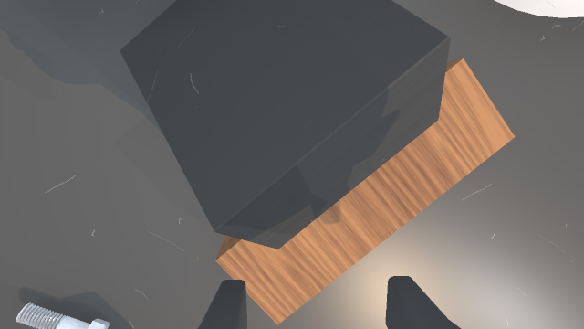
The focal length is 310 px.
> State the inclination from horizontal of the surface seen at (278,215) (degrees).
~51 deg
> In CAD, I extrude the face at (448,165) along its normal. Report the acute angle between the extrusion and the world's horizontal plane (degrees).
~90 deg
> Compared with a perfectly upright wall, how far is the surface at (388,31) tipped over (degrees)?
~51 deg
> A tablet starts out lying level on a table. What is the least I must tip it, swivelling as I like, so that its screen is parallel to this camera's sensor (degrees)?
~11 deg
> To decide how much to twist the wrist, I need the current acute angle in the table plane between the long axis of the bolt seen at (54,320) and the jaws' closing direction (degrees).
~26 deg
